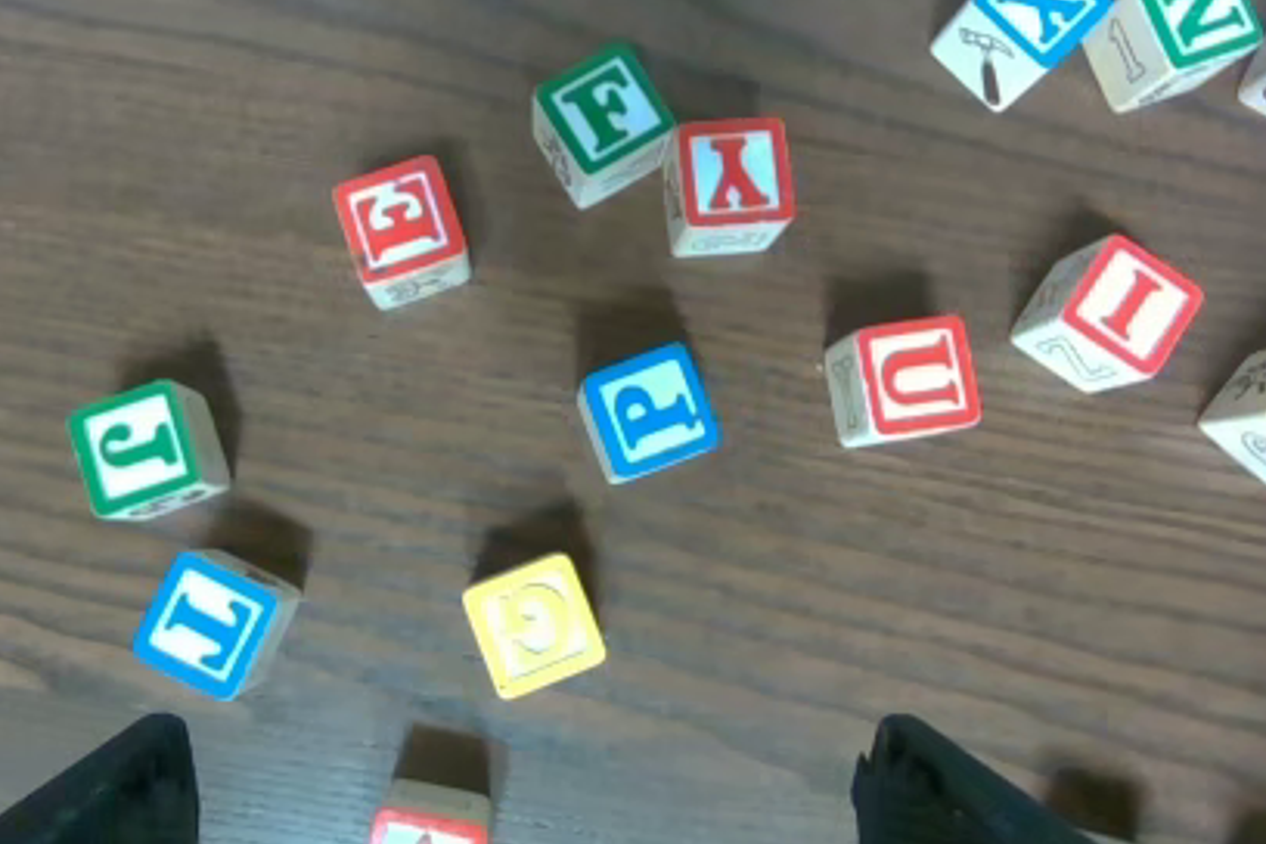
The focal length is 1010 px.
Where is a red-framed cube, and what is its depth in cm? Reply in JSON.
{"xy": [398, 212], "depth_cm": 27.5}
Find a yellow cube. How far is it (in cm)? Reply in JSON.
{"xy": [529, 606], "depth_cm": 26.3}
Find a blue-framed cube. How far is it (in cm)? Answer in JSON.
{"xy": [646, 404], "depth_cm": 26.9}
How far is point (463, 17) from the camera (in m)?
0.313
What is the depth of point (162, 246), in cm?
30.5
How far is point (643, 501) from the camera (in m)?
0.296
